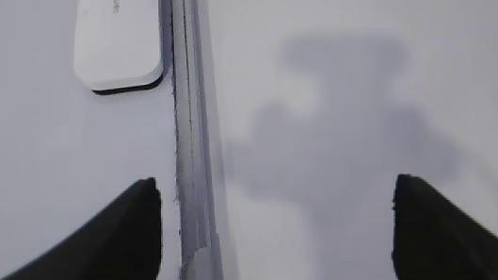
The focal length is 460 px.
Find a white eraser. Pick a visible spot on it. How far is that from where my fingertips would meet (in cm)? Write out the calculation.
Where the fingertips would meet: pixel (276, 206), depth ≈ 12.1 cm
White eraser: pixel (119, 32), depth ≈ 35.0 cm
Forward = object depth − fingertip depth = 35.0 − 12.1 = 22.9 cm
Right of the fingertips ≈ -12.1 cm
Down from the fingertips ≈ -8.4 cm
Total distance = √(forward² + right² + down²) = √(22.9² + (-12.1)² + (-8.4)²) = 27.2 cm
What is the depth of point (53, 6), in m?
0.41
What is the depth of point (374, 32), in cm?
40.4
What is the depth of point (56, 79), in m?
0.36
